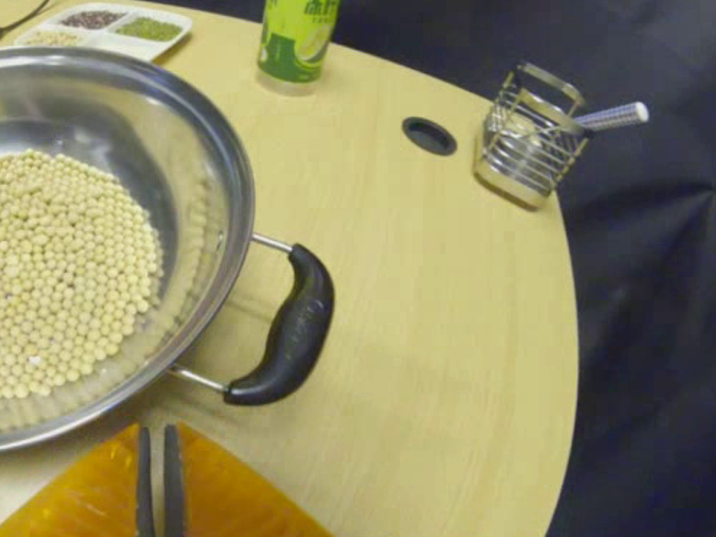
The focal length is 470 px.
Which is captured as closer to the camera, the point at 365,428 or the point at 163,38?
the point at 365,428

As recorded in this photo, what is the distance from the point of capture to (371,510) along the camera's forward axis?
0.20 metres

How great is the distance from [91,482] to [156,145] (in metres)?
0.19

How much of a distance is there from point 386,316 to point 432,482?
11.0cm

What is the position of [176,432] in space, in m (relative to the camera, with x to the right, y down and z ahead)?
(-0.054, 0.061, 0.132)

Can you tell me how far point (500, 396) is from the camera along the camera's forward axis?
0.880ft

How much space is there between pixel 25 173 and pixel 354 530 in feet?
0.92

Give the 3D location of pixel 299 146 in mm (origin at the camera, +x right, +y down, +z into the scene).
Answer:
(-41, -107, 350)

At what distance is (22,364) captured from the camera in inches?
6.12

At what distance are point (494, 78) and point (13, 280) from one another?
0.64 m

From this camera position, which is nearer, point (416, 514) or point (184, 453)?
point (184, 453)

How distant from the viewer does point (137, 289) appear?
0.20 meters

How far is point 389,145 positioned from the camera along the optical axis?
390 mm

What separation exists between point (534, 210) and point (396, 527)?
0.32 meters

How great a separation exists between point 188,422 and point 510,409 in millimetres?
190

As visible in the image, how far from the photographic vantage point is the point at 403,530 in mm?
199

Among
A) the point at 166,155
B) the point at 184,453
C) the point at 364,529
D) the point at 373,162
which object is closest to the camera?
the point at 184,453

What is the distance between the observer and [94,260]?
0.645ft

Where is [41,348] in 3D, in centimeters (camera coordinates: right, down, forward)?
(-13.4, 4.3, 16.3)

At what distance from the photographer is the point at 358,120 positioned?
1.320 ft

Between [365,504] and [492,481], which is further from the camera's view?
[492,481]

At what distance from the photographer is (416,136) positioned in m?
0.41

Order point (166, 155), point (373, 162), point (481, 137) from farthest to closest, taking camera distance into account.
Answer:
point (481, 137) → point (373, 162) → point (166, 155)
